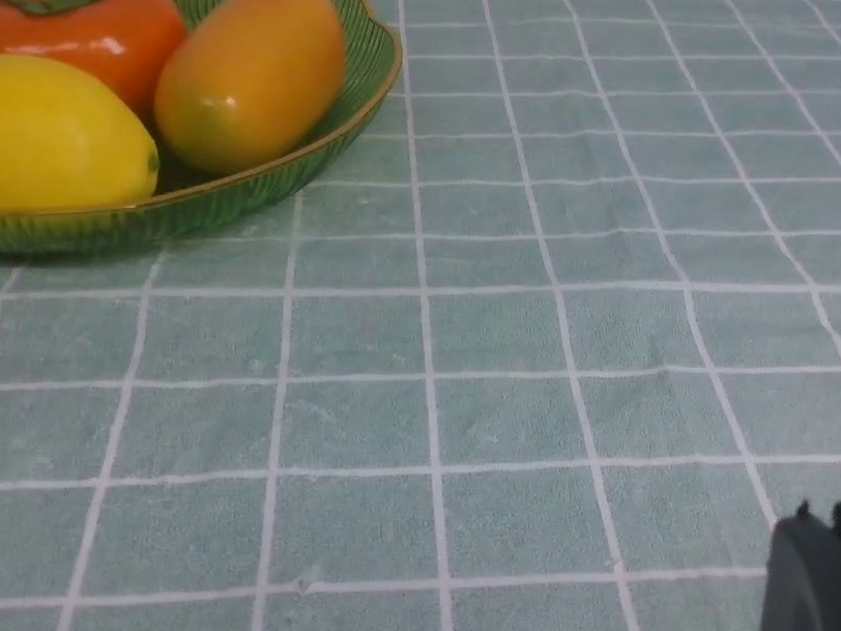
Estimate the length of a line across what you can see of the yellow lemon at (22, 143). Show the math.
Physical size: about 5.7 cm
Edge pixels: (22, 55), (22, 211)
Size in pixels = 211 - 55 = 156 px
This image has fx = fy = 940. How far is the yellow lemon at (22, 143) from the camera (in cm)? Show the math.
Depth = focal length * physical size / size in pixels = 940 * 5.7 / 156 = 34.3 cm
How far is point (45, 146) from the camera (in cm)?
32.0
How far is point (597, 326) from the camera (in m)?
0.33
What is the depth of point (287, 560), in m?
0.26
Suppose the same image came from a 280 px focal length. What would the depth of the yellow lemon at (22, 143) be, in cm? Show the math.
Depth = focal length * physical size / size in pixels = 280 * 5.7 / 156 = 10.2 cm
